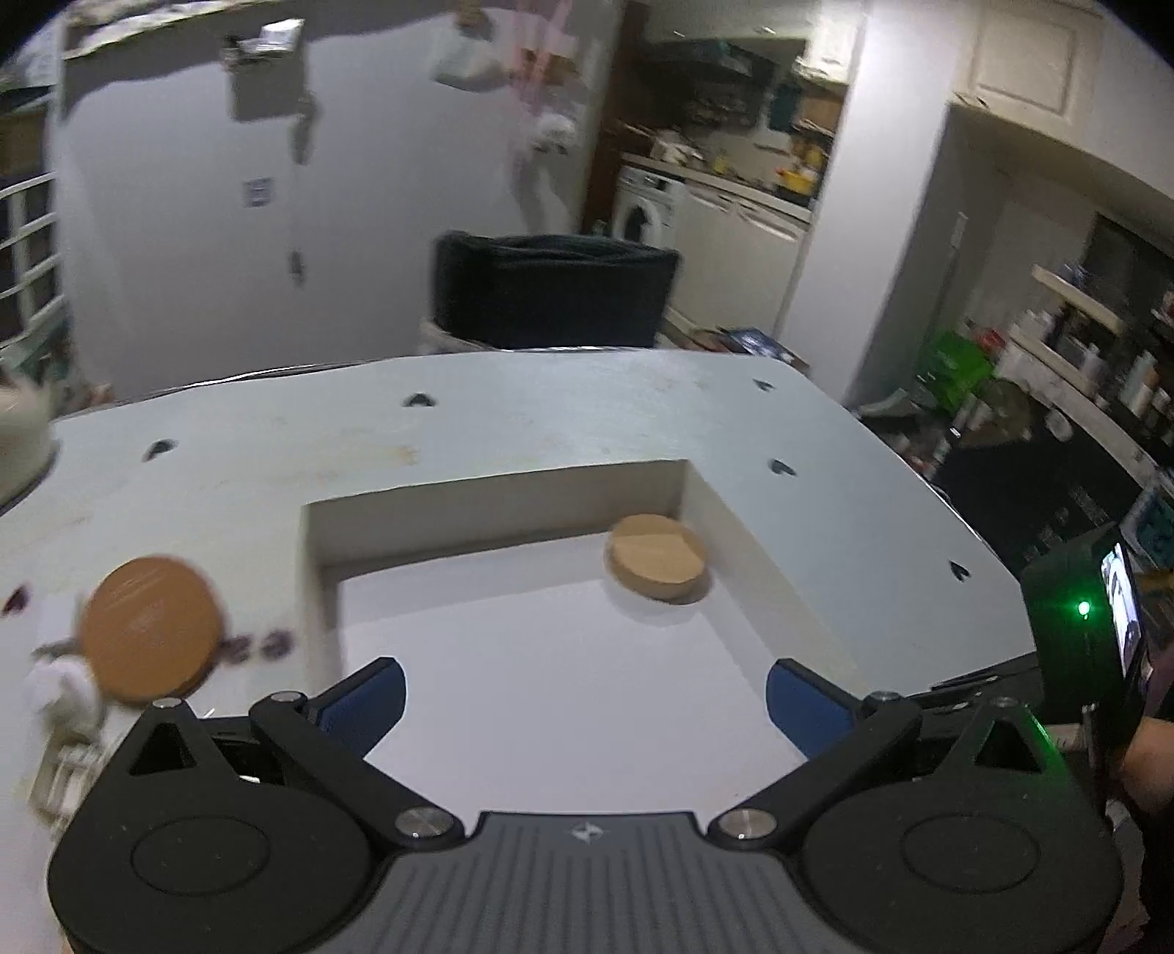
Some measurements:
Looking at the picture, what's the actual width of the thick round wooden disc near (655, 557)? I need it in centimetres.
It measures about 7.0cm.
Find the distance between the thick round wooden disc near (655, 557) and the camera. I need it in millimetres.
Looks like 359mm.
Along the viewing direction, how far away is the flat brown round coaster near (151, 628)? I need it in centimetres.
It's 24.1cm away.
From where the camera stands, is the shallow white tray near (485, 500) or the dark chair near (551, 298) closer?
Pretty sure it's the shallow white tray.
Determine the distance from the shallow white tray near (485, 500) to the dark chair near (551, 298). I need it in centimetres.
48.3cm
